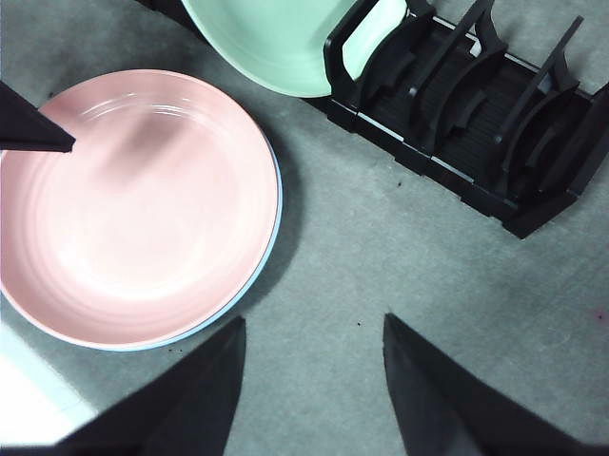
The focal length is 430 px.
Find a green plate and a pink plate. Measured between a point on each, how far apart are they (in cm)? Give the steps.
Green plate: at (276, 38), depth ≈ 30.3 cm
Pink plate: at (133, 209), depth ≈ 32.3 cm
Gap across the image ≈ 16.2 cm
Depth gap = 32.3 - 30.3 = 2.0 cm
Distance = √(gap across the image² + depth gap²) = √(16.2² + 2.0²) = 16.3 cm
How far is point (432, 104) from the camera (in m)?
0.32
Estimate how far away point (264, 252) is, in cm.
28.4
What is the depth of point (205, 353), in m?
0.10
